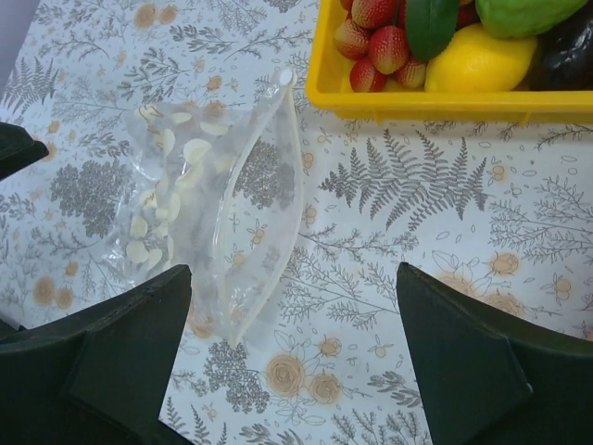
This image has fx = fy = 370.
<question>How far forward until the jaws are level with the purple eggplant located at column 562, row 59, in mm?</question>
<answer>177 mm</answer>
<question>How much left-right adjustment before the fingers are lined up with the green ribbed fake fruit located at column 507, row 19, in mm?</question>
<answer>144 mm right</answer>
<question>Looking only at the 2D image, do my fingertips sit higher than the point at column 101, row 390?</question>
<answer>yes</answer>
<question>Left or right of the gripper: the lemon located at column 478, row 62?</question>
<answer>right</answer>
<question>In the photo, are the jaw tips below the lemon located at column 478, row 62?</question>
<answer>yes</answer>
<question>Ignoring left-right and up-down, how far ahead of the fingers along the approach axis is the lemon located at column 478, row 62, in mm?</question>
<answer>198 mm</answer>
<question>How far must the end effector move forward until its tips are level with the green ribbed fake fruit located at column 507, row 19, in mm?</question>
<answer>186 mm</answer>
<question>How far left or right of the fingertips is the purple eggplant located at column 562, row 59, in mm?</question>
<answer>191 mm right</answer>
